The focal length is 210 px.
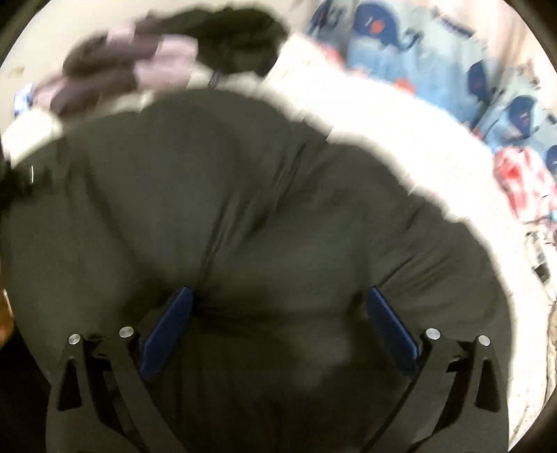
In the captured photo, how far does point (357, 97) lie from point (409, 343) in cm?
64.1

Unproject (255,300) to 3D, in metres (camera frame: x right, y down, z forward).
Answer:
(-0.012, 0.037, 0.108)

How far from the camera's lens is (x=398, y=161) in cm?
32.4

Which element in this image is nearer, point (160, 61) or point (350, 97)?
point (160, 61)

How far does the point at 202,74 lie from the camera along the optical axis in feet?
1.552

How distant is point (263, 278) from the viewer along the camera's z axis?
0.363 feet

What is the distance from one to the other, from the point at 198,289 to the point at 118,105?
0.429m

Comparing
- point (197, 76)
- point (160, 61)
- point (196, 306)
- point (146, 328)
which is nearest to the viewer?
point (146, 328)

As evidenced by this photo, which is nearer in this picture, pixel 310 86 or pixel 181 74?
pixel 181 74

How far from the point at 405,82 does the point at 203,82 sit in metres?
0.760

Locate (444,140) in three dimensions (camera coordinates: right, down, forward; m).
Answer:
(0.477, -0.251, 0.444)

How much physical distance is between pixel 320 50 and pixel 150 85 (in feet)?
2.239

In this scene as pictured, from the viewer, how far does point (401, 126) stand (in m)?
0.442

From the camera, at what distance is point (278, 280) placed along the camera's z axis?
0.362 feet

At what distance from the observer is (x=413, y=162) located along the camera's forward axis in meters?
0.329

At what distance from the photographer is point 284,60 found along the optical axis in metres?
0.571

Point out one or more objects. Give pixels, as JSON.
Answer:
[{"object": "jacket", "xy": [278, 192]}]

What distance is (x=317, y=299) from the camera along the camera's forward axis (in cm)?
10.9
